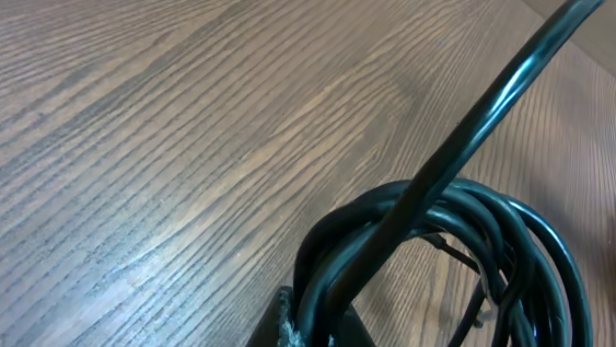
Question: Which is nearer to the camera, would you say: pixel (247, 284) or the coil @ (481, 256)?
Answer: The coil @ (481, 256).

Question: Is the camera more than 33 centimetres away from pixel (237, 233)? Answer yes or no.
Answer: No.

